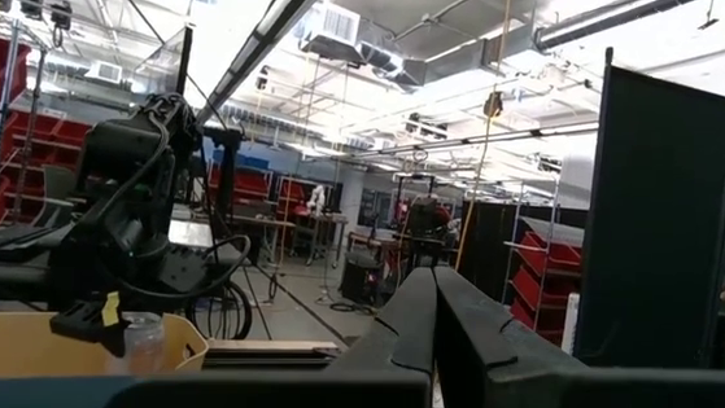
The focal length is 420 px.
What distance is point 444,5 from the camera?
3.406 metres

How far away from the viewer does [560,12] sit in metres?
3.156

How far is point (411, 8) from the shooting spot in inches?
139.11

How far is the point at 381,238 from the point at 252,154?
1967mm

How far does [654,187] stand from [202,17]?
12.438 ft

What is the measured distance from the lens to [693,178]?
4.559 ft

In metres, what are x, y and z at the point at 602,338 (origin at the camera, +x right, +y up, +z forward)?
(0.760, -0.427, 1.266)

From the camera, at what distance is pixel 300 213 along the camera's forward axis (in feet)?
18.054

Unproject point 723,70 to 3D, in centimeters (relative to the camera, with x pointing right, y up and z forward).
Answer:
(283.6, 105.4, 313.1)

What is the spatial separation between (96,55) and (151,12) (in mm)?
1172

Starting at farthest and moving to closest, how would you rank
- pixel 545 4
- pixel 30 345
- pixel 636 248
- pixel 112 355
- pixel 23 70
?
1. pixel 545 4
2. pixel 23 70
3. pixel 636 248
4. pixel 30 345
5. pixel 112 355

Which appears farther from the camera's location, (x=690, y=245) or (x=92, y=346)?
(x=690, y=245)

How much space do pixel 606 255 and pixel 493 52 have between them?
279.2cm

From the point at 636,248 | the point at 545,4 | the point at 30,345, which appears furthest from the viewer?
the point at 545,4

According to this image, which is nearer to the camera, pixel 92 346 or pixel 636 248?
pixel 92 346

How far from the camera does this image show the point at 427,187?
5592 millimetres

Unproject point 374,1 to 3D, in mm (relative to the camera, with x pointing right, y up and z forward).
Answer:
(102, 1684, 3534)

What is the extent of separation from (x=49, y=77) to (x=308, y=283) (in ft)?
12.267

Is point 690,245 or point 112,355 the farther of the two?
point 690,245

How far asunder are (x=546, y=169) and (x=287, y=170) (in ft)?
10.784

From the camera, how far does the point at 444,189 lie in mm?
5608

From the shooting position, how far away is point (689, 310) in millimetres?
1382

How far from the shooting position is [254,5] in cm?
354.0
